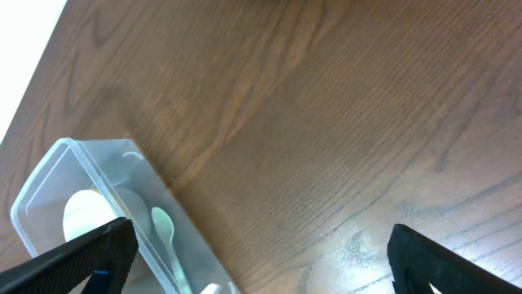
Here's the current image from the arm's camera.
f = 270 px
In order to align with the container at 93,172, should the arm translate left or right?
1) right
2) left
2
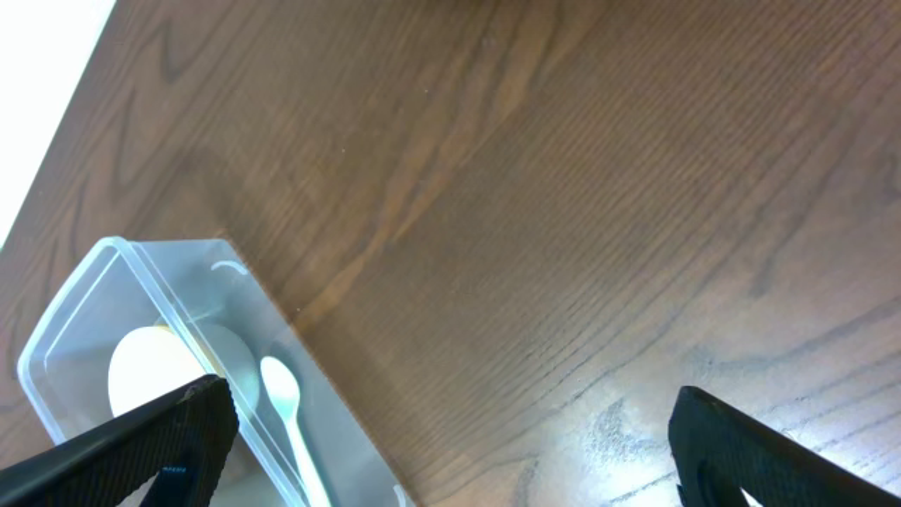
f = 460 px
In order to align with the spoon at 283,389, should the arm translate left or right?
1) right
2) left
2
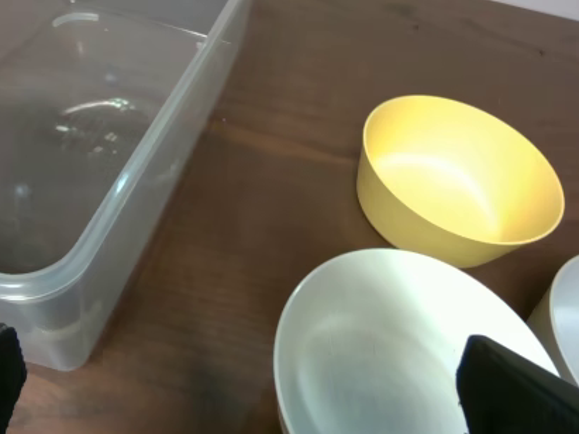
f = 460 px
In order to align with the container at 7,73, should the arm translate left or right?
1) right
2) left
2
